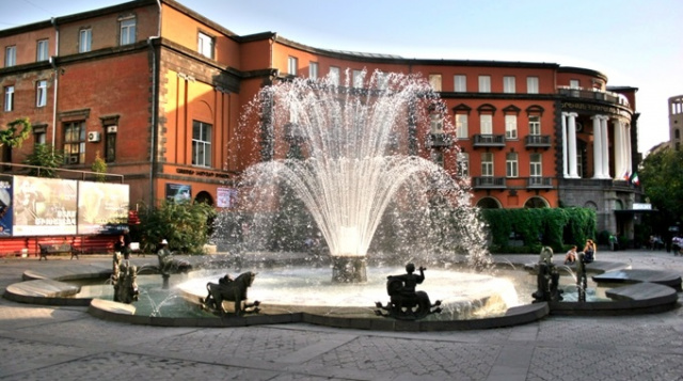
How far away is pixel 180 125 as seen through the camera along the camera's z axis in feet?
105

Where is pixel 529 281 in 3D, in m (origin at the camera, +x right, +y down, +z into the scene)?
(5.74, 2.77, 16.78)

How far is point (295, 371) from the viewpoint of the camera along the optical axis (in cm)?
616

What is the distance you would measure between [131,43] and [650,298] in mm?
29347

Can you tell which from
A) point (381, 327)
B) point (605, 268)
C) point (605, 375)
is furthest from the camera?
point (605, 268)

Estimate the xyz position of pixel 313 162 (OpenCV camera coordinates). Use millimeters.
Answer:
(-914, -896, 17781)

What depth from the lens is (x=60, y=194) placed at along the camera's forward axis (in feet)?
83.0

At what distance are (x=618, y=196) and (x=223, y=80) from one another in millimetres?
39168

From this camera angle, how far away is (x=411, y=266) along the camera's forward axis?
874cm

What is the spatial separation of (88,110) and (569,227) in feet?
107

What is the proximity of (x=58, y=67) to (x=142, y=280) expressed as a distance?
2222 cm

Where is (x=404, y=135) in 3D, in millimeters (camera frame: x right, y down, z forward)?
(5018, -4386, 43500)

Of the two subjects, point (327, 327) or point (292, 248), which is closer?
point (327, 327)

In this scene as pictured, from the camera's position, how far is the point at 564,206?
162 ft

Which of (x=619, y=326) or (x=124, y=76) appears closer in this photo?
(x=619, y=326)

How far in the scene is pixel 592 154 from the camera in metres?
56.2

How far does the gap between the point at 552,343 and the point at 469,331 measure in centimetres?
128

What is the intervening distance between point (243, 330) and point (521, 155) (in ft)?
152

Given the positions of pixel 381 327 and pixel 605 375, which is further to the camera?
pixel 381 327

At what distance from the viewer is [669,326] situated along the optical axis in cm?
881

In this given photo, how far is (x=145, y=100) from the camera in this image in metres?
30.4

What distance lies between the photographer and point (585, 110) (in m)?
52.6

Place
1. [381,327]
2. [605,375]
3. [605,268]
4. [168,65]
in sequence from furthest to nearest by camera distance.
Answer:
[168,65]
[605,268]
[381,327]
[605,375]
